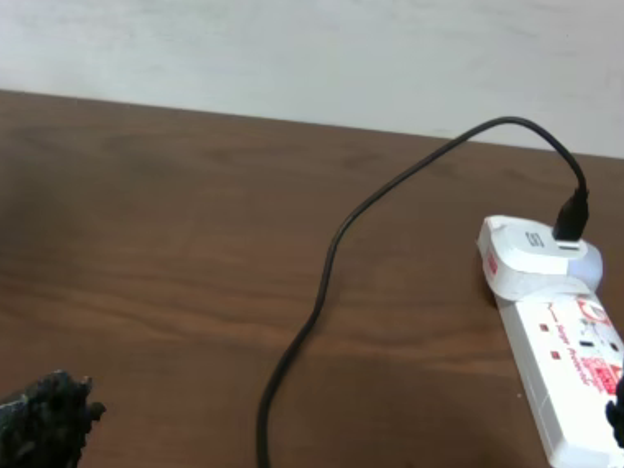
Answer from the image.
Which one is more distant from the lens: the surface at (119, 455) or the surface at (539, 307)?
Options: the surface at (539, 307) | the surface at (119, 455)
the surface at (539, 307)
Between the surface at (9, 5) and the surface at (183, 381), how far is it?
Options: 23.4 centimetres | 47.5 centimetres
47.5 centimetres
Could you estimate how much farther the surface at (9, 5) is from the camera than the surface at (591, 325)?
Options: 13.6 centimetres | 24.1 centimetres | 7.6 centimetres
24.1 centimetres
Check if the surface at (63, 86) is closer to camera than the surface at (183, 381).
Options: No | Yes
No
Report the depth value at the surface at (166, 247).
Options: 79.6 centimetres | 19.7 centimetres | 39.6 centimetres
39.6 centimetres
